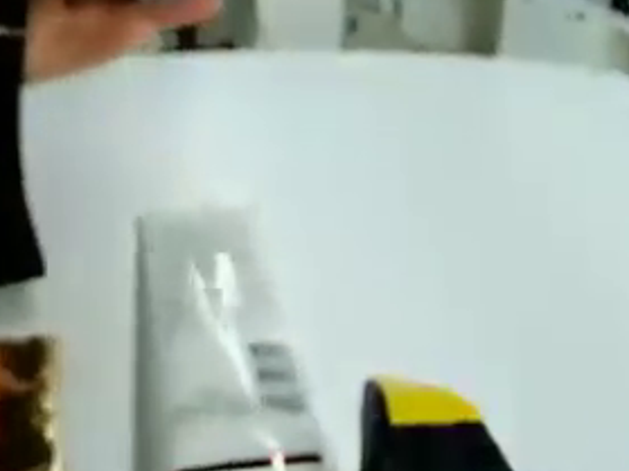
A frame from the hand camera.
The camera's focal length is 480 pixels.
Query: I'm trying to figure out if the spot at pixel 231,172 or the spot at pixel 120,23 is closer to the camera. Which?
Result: the spot at pixel 120,23
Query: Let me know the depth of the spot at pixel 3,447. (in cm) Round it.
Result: 11 centimeters
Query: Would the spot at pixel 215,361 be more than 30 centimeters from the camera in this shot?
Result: nope
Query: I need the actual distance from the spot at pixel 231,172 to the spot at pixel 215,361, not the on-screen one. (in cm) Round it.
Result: 16 centimeters
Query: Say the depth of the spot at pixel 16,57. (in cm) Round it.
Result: 15 centimeters
